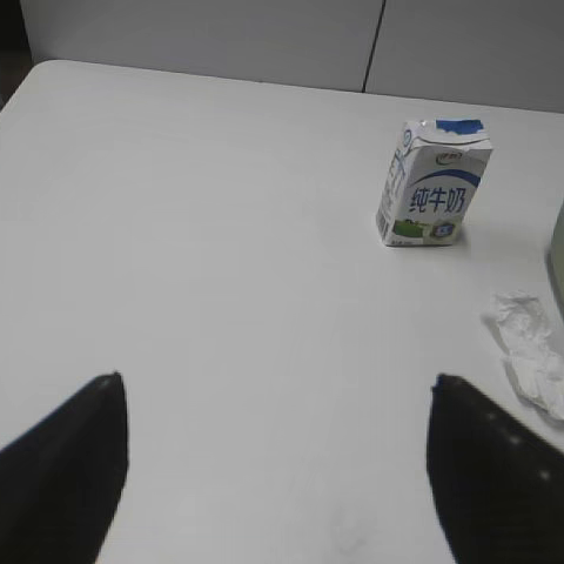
- the carton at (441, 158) horizontal side vs hand: right
- the carton along-axis offset from the gripper tips: 35.5 cm
